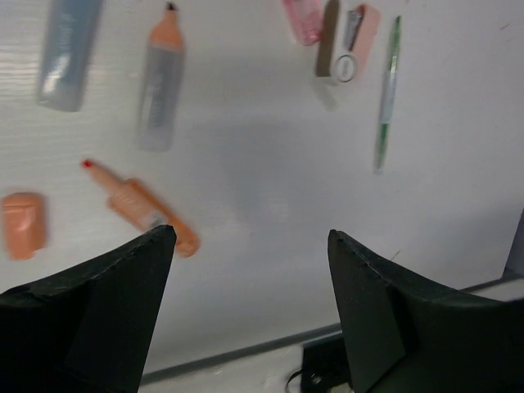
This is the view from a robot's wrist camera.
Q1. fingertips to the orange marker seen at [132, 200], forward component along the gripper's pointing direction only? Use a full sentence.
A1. Depth-wise, along the approach, the orange marker seen at [132, 200] lies in front of the fingers by 7.3 centimeters.

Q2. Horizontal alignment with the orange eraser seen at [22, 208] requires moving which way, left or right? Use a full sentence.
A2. For alignment with the orange eraser seen at [22, 208], the direction of travel is left.

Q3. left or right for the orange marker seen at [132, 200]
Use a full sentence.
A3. To center on the orange marker seen at [132, 200], the arm must translate left.

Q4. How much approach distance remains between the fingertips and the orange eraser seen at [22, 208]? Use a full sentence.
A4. The approach-axis offset between the TCP and the orange eraser seen at [22, 208] is 5.2 centimeters.

